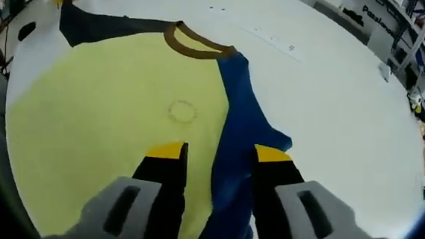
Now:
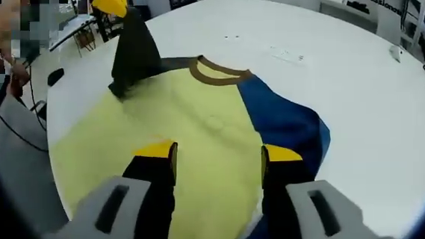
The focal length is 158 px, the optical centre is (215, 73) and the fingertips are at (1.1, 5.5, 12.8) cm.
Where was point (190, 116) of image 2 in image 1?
[158, 89]
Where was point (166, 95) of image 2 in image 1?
[135, 61]
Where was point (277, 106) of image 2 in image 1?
[250, 96]
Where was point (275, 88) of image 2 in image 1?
[253, 75]
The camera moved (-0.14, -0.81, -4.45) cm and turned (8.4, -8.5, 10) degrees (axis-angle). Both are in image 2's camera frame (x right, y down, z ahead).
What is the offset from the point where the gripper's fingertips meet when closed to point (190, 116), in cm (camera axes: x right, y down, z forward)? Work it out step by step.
Match in image 1: (158, 89)
Lens distortion: small
Corrected for the turn = (158, 89) rotated by (-8.4, 8.5, -10) degrees = (188, 119)
Shift in y = 119 − 116 = 3 px, too small to triangulate
Depth ≈ 24.2 cm
Right of the camera ≈ -4.0 cm
Down from the camera ≈ 6.8 cm
From the fingertips = (right, down, depth) − fingertips = (-4.0, 6.8, 24.2) − (1.1, 5.5, 12.8) = (-5.1, 1.3, 11.4) cm
Between the fingers? no
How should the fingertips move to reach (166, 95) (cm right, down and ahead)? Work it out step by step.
Match in image 1: (135, 61)
Lens distortion: small
Corrected for the turn = (135, 61) rotated by (-8.4, 8.5, -10) degrees = (163, 96)
Shift in x = 163 − 166 = -3 px, too small to triangulate
Depth ≈ 28.4 cm
Right of the camera ≈ -9.2 cm
Down from the camera ≈ 4.2 cm
From the fingertips = (right, down, depth) − fingertips = (-9.2, 4.2, 28.4) − (1.1, 5.5, 12.8) = (-10.3, -1.3, 15.6) cm
Between the fingers? no
